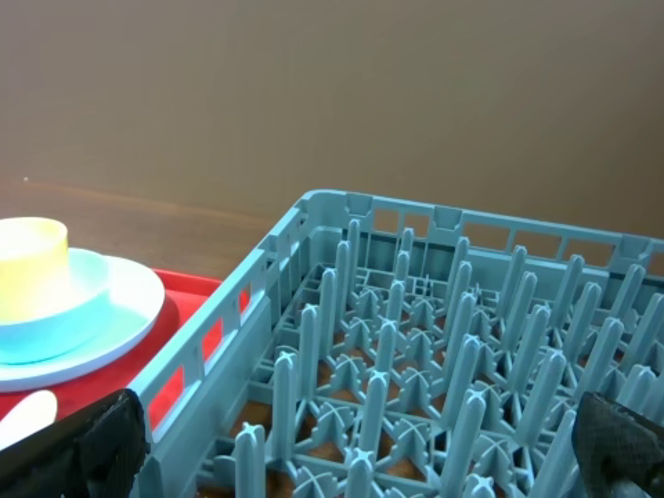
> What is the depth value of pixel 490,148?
about 55.6 cm
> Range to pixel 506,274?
about 45.2 cm
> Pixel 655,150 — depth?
about 51.2 cm
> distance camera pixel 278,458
about 28.1 cm
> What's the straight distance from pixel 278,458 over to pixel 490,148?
about 44.3 cm
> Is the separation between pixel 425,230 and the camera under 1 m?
yes
